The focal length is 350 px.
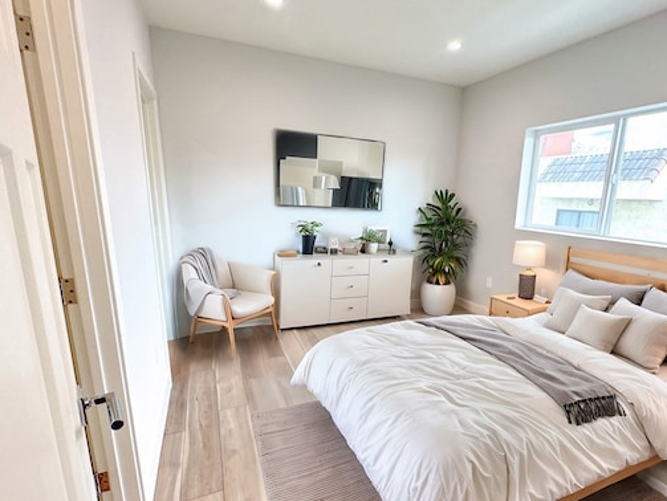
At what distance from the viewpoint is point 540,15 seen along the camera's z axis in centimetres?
252

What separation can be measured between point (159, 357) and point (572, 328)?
2672 mm

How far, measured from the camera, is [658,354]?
71.2 inches

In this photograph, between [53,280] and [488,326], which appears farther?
[488,326]

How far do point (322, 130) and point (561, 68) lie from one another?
2.29 m

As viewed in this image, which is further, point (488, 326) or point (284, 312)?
point (284, 312)

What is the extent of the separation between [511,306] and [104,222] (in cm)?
298

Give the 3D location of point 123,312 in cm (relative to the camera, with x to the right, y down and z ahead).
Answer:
(-86, 26, 156)

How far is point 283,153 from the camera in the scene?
3.71 meters

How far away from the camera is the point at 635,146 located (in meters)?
2.65

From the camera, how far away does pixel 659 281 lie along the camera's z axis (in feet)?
7.46

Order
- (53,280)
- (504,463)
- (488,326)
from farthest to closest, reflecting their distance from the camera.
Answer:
(488,326) → (504,463) → (53,280)

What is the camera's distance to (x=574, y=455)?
1267 millimetres

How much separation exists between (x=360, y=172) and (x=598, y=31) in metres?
2.37

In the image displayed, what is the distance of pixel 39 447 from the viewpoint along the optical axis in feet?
1.95

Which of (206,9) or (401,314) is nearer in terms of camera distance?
(206,9)

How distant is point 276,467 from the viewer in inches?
71.6

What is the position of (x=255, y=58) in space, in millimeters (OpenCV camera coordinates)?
(-702, -1788, 3548)

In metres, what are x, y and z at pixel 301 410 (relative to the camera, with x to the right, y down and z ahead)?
(-0.19, 1.05, 2.30)

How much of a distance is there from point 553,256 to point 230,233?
314 cm

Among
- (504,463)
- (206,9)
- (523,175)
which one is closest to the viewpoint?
(504,463)

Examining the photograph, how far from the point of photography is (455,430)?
1.25m

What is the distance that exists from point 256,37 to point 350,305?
8.70 ft
